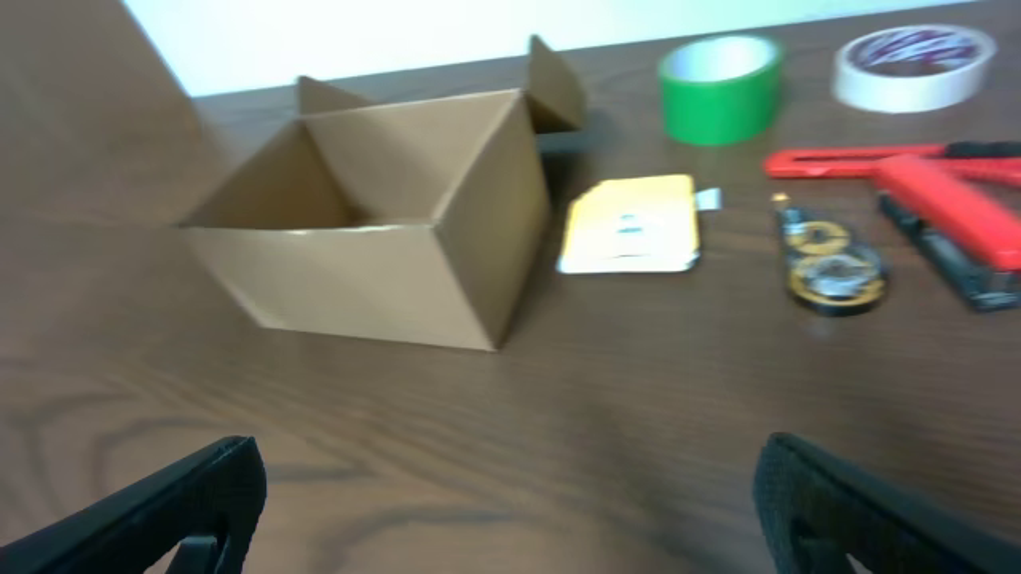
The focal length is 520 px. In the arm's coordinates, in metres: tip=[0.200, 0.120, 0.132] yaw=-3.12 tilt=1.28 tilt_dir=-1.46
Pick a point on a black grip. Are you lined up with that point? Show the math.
Black grip: pixel (959, 150)
Where the gripper would land if it went straight down: below the image
Offset right in the image ≈ 0.243 m
Offset up in the image ≈ 0.239 m
Image right, in the arm's axes = (cos(yaw), sin(yaw)) = (cos(-3.12), sin(-3.12)) = (-1.000, -0.022)
Image up, in the arm's axes = (-sin(yaw), cos(yaw)) = (0.022, -1.000)
Move = offset right * image right + offset up * image up = 0.243 * (-1.000, -0.022) + 0.239 * (0.022, -1.000) = (-0.238, -0.244) m
New position = tip + move = (0.200, 0.120) + (-0.238, -0.244) = (-0.038, -0.124) m
Distance to move = sqrt((-0.238)^2 + (-0.244)^2) = 0.341 m
Lined up (within 0.02 m)? 0.341 >= 0.02, so no
